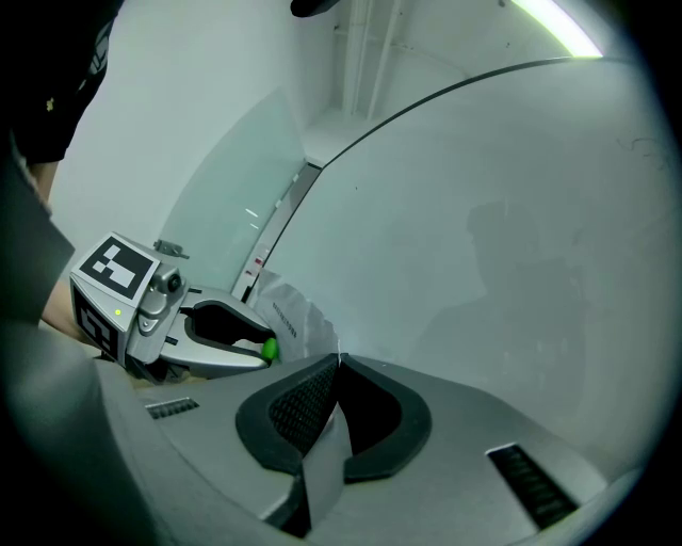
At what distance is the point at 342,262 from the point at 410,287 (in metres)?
0.084

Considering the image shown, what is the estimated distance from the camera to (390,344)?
0.085 metres

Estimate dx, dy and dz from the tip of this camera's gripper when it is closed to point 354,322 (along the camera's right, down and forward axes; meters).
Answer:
(0.016, -0.014, 0.011)

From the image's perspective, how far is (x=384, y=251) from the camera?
4.88 inches

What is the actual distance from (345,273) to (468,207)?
0.364 feet

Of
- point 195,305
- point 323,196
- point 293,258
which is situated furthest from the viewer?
point 323,196

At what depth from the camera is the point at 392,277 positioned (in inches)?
4.15

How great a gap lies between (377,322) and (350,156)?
441mm

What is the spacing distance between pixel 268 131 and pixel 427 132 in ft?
4.606

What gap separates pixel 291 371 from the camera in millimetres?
80

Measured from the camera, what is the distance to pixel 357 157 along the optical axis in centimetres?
31.9

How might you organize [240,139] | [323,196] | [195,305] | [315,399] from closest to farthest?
1. [315,399]
2. [195,305]
3. [323,196]
4. [240,139]

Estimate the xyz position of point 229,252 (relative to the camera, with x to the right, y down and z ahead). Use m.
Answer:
(-0.950, -0.159, 1.200)

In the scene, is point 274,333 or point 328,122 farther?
point 328,122

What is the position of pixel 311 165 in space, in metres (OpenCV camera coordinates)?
(-0.346, -1.209, 1.645)

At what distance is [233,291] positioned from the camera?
1.447m

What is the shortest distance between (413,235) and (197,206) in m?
1.264

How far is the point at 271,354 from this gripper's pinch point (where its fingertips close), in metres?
0.083

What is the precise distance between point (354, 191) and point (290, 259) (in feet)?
0.601

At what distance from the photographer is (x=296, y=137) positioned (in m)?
1.253

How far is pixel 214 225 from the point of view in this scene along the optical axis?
3.198 feet

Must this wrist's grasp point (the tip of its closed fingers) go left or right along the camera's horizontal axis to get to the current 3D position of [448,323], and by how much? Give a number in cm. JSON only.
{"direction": "right", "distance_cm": 5.7}

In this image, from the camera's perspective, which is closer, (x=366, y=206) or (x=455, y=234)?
(x=455, y=234)

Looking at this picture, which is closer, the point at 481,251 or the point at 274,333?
the point at 481,251

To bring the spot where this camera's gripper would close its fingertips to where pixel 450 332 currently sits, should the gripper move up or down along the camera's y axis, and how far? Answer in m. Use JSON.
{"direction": "up", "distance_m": 0.025}

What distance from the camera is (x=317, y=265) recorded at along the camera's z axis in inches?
8.30

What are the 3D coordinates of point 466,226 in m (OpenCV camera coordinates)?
(0.072, -0.026, 0.078)
